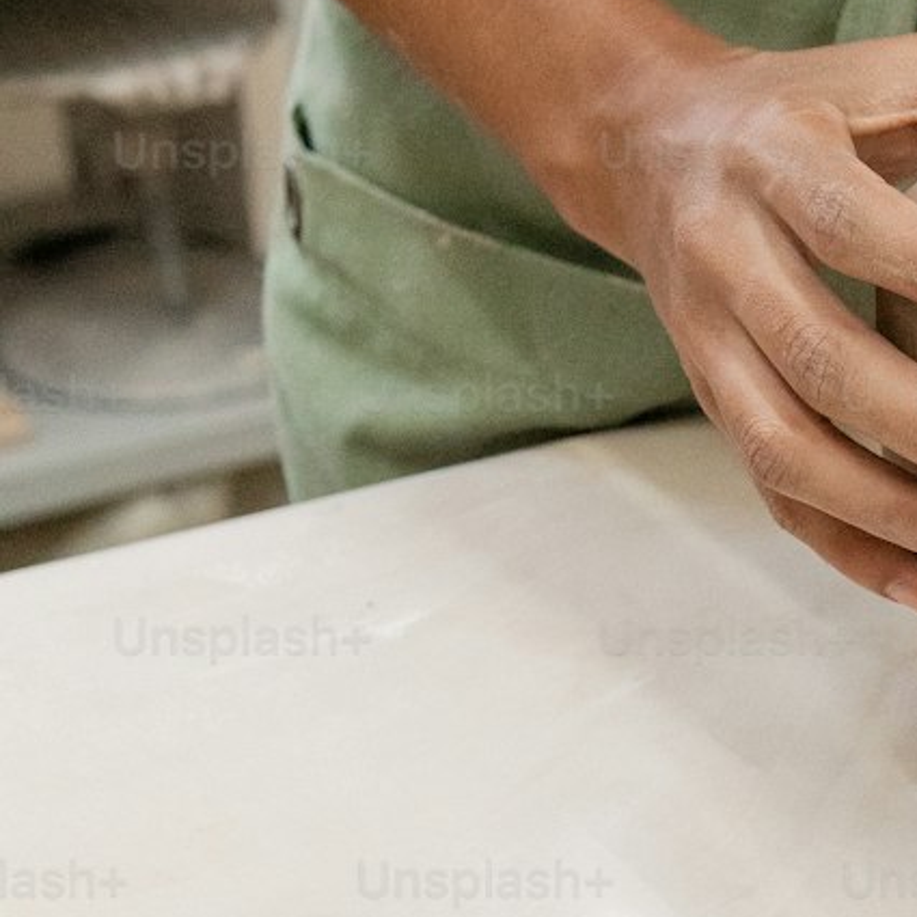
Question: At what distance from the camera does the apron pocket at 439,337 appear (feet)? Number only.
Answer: 4.7

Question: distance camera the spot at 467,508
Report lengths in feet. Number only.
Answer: 4.6

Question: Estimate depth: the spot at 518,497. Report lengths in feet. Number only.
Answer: 4.6

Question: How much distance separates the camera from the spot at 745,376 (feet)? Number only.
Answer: 4.0

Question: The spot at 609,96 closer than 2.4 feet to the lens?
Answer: No

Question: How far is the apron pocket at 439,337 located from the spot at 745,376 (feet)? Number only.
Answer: 0.8

